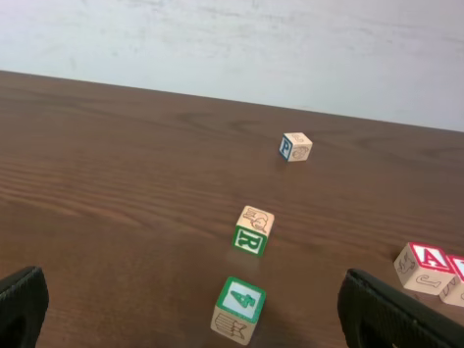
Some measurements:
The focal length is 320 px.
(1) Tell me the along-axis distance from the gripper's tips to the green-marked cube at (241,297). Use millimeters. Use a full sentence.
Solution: To be level with the green-marked cube at (241,297), the gripper must still advance 94 millimeters.
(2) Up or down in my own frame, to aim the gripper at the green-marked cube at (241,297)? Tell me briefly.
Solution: It's down.
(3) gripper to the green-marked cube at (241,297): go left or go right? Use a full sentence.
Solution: The lateral correction needed for the green-marked cube at (241,297) is to the right.
